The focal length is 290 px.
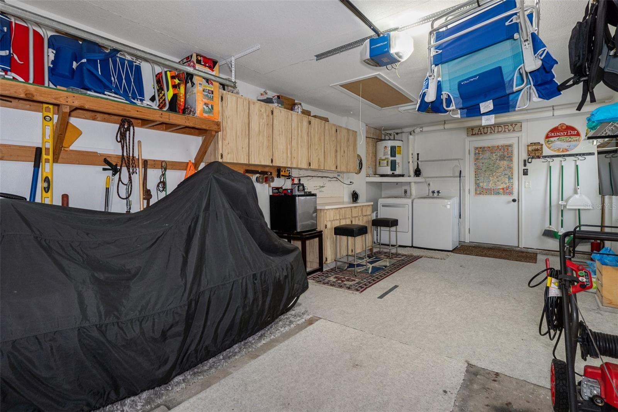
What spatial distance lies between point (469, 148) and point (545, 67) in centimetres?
466

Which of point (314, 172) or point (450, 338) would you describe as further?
point (314, 172)

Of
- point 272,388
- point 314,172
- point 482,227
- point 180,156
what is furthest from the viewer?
point 482,227

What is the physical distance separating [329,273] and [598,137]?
3228 millimetres

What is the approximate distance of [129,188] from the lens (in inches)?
108

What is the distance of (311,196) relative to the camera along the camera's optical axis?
4.23m

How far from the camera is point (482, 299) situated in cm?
321

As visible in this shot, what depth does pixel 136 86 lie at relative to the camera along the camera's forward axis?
9.09 feet

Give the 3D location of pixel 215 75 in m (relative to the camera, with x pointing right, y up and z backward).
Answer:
(-0.97, 1.34, -3.02)

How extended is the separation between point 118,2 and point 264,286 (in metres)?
2.47

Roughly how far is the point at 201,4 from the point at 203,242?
6.06 ft

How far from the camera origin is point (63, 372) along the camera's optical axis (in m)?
1.37

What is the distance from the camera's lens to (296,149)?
4227mm

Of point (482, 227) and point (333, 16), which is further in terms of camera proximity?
point (482, 227)

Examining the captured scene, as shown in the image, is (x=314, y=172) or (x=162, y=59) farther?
(x=314, y=172)

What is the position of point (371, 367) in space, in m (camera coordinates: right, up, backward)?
(0.43, -1.11, -2.01)

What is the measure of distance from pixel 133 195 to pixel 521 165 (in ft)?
21.2

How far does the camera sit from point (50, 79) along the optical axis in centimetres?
229

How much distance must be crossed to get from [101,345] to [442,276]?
3.87 metres

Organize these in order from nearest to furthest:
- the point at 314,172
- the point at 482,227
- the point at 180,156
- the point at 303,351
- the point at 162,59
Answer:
the point at 303,351 < the point at 162,59 < the point at 180,156 < the point at 314,172 < the point at 482,227

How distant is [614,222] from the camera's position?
4504 mm

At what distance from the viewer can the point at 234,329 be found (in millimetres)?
2084

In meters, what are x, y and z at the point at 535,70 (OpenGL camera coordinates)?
(1.48, 0.89, -1.91)
